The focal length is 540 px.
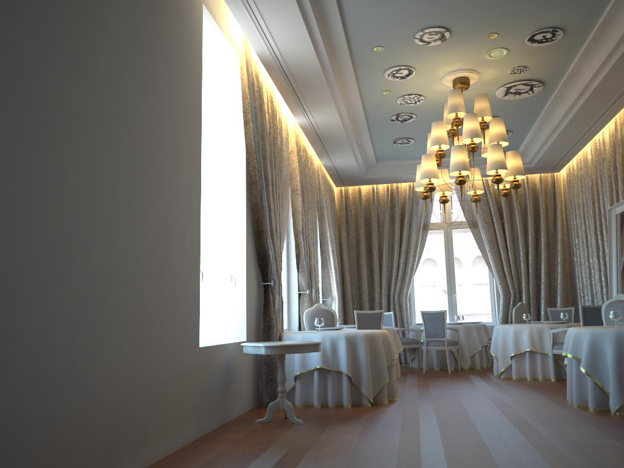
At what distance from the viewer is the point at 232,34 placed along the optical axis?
616cm

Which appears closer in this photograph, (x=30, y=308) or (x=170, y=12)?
(x=30, y=308)

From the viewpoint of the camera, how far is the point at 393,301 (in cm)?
1204

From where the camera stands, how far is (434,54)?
6950 mm

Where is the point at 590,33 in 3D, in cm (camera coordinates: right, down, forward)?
(336, -242, 653)

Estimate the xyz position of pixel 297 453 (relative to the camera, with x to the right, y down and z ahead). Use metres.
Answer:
(-0.11, 1.64, 4.05)

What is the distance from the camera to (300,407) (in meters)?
6.12

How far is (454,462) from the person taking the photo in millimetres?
3692

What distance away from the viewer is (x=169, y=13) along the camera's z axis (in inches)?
177

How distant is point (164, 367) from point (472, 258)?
15974 millimetres

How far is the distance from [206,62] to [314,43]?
1.33 metres

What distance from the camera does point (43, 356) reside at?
276cm

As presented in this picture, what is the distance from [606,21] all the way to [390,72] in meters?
2.61

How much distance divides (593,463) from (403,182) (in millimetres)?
9256

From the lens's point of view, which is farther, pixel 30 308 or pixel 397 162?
pixel 397 162

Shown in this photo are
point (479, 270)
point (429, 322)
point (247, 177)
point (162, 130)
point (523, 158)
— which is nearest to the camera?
point (162, 130)

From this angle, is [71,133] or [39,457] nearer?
[39,457]

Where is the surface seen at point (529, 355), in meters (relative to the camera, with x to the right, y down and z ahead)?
(3.33, 1.86, 8.29)

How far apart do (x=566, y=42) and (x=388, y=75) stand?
2.25 metres

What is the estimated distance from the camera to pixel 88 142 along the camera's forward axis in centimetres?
325

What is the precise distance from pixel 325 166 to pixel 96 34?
7.74 metres

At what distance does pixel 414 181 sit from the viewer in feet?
40.7

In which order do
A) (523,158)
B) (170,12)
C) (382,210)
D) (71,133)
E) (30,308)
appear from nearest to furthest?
(30,308) → (71,133) → (170,12) → (523,158) → (382,210)
